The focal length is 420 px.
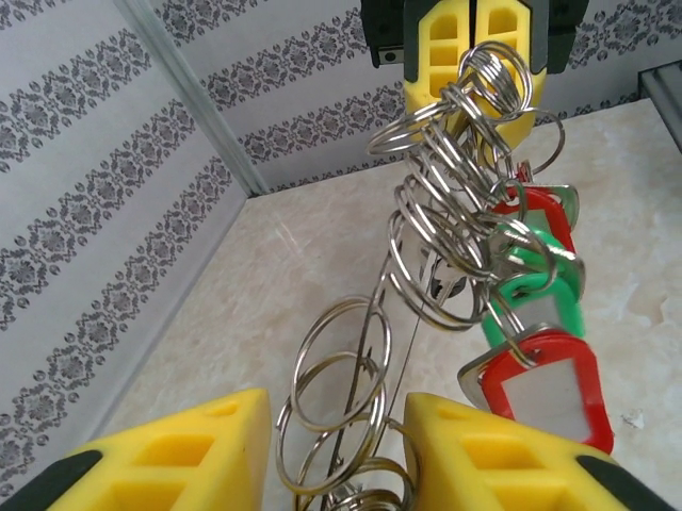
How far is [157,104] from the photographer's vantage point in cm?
77.3

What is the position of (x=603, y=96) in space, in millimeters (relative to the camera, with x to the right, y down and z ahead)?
(418, -252, 642)

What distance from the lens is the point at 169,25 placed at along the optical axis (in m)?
0.754

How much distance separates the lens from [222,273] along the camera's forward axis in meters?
0.725

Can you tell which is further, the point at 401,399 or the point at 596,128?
the point at 596,128

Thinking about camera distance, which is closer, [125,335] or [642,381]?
[642,381]

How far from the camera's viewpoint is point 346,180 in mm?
769

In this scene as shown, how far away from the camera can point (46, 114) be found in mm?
600

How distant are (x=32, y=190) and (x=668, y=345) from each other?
2.435 feet

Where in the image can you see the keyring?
[375, 341]

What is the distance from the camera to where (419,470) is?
0.274ft

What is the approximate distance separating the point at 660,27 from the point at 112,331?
89.5 cm

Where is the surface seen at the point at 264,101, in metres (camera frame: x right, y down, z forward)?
(-0.135, -0.307, 0.816)

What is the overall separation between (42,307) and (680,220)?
2.483 feet

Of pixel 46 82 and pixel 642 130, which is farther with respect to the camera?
pixel 46 82

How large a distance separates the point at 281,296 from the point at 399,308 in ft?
0.624

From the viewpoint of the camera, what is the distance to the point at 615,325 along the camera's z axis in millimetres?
363

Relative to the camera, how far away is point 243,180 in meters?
0.942
